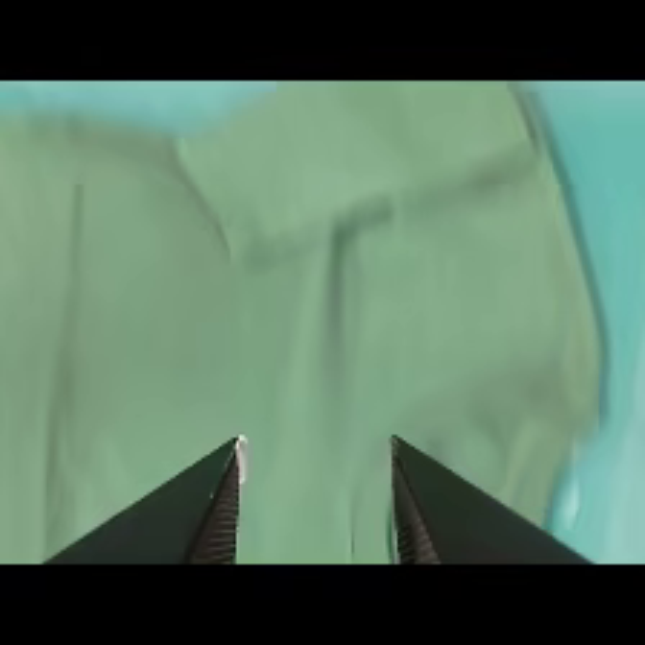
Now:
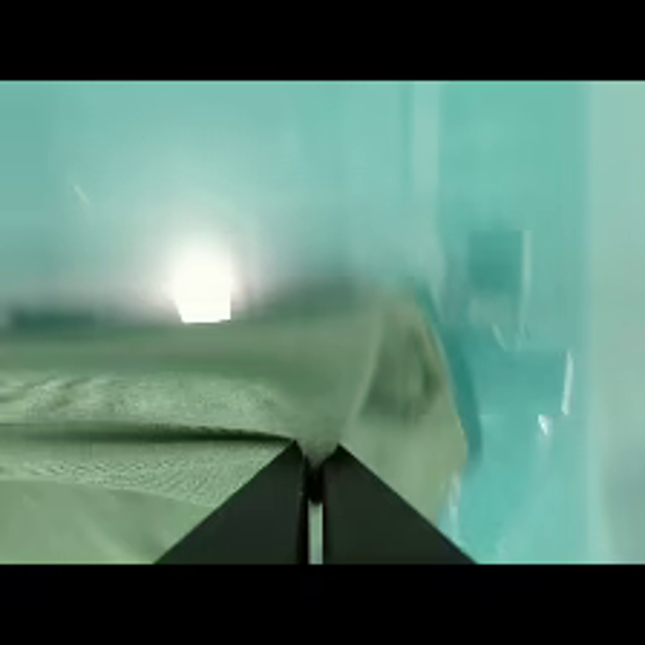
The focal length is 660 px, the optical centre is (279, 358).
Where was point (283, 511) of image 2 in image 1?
on the gripper
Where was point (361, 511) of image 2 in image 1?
on the gripper
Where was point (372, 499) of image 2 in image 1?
on the gripper
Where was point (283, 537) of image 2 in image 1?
on the gripper
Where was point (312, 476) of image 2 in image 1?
on the gripper
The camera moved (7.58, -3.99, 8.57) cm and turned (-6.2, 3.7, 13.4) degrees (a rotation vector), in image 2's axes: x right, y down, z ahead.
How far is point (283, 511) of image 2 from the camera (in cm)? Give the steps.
In image 1: it moves with the camera, so can't triangulate
Depth by eye ≈ 12.3 cm
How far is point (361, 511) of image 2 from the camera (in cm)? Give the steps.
In image 1: it moves with the camera, so can't triangulate
Depth by eye ≈ 12.2 cm
